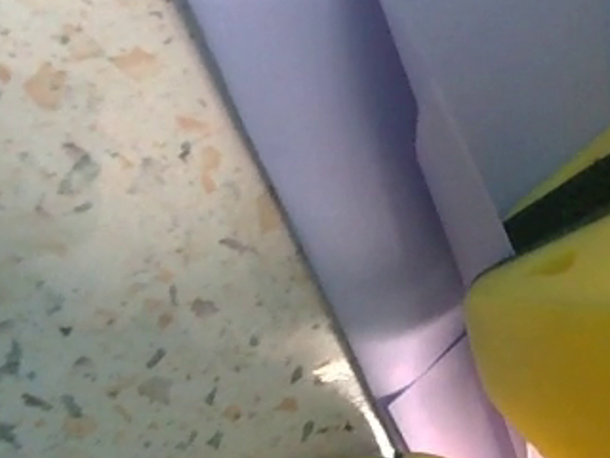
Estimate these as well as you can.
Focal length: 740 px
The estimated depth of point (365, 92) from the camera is 9.0 cm.
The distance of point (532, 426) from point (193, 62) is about 5.3 cm.
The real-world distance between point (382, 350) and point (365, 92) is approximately 3.2 cm.
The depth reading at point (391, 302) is 9.3 cm.
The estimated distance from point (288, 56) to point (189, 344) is 3.4 cm.
